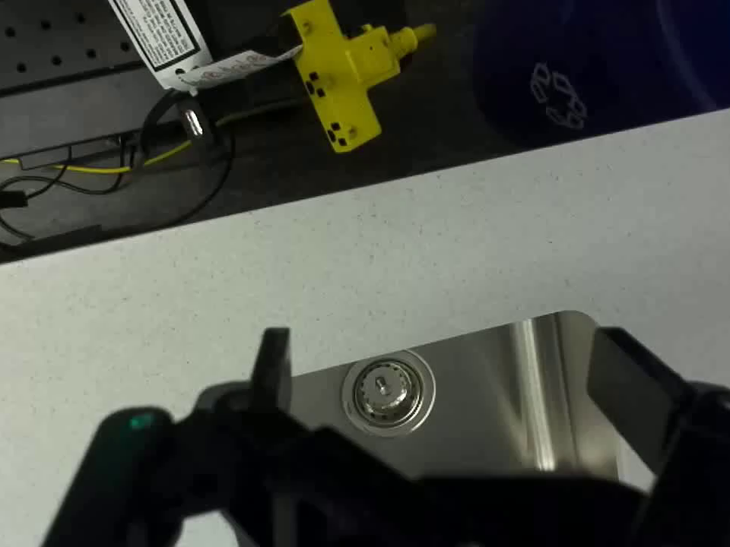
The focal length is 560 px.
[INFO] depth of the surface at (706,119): 53.7 centimetres.
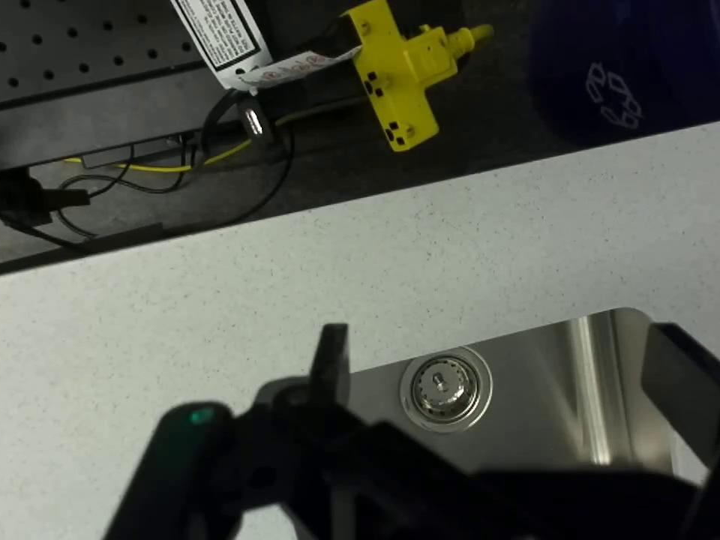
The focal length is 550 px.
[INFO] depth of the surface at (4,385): 47.6 centimetres.
